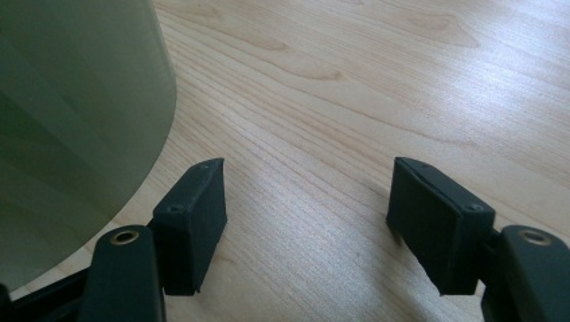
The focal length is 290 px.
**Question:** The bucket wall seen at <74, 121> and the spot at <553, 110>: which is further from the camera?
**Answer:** Probably the spot at <553, 110>.

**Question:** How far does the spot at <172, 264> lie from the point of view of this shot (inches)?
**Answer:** The camera is 2.6 in from the spot at <172, 264>.

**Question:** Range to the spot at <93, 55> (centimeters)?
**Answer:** It's 7.7 cm away.

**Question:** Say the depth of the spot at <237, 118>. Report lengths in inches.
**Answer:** The camera is 5.2 in from the spot at <237, 118>.

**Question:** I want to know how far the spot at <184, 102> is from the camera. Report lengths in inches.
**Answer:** That's 5.4 in.

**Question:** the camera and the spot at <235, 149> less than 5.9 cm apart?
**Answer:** No

